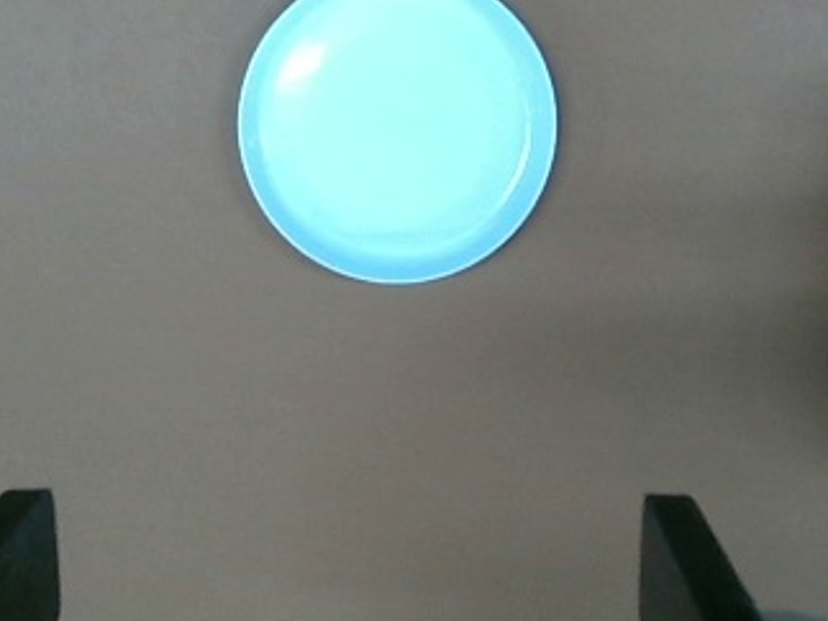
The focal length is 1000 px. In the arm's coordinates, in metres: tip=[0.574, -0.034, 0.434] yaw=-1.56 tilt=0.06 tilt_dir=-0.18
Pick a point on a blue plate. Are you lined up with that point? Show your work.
Blue plate: at (398, 98)
Spot straight below the gripper: (387, 255)
Offset right in the image ≈ 0.008 m
Offset up in the image ≈ 0.094 m
Image right, in the arm's axes = (cos(yaw), sin(yaw)) = (cos(-1.56), sin(-1.56)) = (0.011, -1.000)
Image up, in the arm's axes = (-sin(yaw), cos(yaw)) = (1.000, 0.011)
Move = offset right * image right + offset up * image up = 0.008 * (0.011, -1.000) + 0.094 * (1.000, 0.011) = (0.094, -0.007) m
New position = tip + move = (0.574, -0.034) + (0.094, -0.007) = (0.668, -0.041) m
Distance to move = sqrt(0.094^2 + (-0.007)^2) = 0.094 m
Lined up (within 0.02 m)? 0.094 >= 0.02, so no
